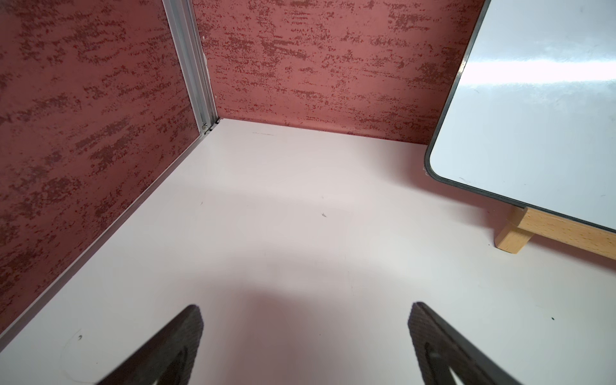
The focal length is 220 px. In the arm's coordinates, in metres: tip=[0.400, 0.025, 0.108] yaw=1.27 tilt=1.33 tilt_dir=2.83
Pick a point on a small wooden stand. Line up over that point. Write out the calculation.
Small wooden stand: pixel (529, 222)
Where the gripper would land: (297, 372)
Offset right in the image ≈ 0.216 m
Offset up in the image ≈ 0.100 m
Image right, in the arm's axes = (cos(yaw), sin(yaw)) = (cos(1.27), sin(1.27)) = (0.296, 0.955)
Image up, in the arm's axes = (-sin(yaw), cos(yaw)) = (-0.955, 0.296)
Move = offset right * image right + offset up * image up = 0.216 * (0.296, 0.955) + 0.100 * (-0.955, 0.296) = (-0.032, 0.236) m
Target = tip + move = (0.400, 0.025) + (-0.032, 0.236) = (0.368, 0.261) m
Length of the move = sqrt((-0.032)^2 + 0.236^2) = 0.238 m
Lined up before the move (within 0.02 m)? 0.238 >= 0.02, so no
